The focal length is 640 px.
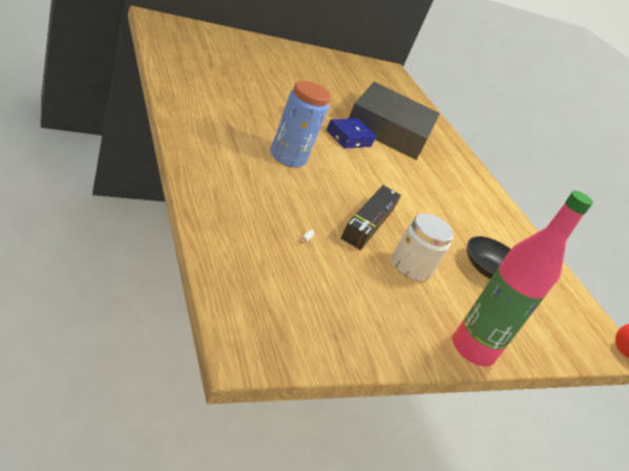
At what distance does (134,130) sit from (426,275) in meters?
1.09

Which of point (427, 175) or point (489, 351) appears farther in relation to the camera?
point (427, 175)

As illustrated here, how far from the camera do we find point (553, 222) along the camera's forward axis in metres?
0.86

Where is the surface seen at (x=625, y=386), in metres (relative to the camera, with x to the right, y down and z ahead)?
(1.016, 0.494, 2.101)

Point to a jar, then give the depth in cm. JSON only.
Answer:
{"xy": [422, 247], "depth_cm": 105.2}

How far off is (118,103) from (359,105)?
0.72m

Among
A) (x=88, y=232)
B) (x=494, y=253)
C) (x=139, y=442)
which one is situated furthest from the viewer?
(x=88, y=232)

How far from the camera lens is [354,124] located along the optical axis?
1428 mm

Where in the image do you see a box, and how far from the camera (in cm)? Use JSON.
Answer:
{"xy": [370, 217], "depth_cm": 113.3}

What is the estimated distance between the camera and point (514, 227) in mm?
1374

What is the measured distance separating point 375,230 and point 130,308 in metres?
0.79

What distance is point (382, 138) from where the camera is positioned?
1.46 m

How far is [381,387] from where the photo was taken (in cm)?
88.9

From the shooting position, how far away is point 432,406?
1.74 meters

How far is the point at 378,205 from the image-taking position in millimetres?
1176

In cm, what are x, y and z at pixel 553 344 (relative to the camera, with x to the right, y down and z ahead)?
(40.7, 18.5, 109.1)

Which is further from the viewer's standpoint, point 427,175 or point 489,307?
point 427,175

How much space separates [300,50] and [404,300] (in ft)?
3.13

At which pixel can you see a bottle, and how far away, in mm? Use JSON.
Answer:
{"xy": [518, 286], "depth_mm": 894}

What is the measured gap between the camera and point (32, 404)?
1.35 metres
